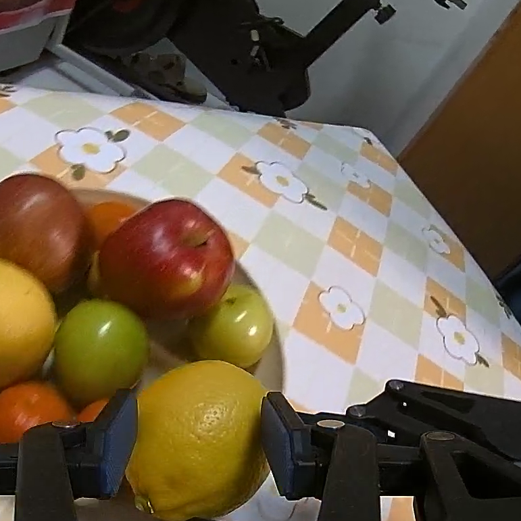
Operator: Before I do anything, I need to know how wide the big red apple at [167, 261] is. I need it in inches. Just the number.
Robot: 2.4
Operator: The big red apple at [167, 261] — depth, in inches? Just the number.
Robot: 9.0
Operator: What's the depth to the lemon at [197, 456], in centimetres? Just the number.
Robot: 14.5
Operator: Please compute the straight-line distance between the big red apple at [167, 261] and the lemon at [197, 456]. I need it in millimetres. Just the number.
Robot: 105
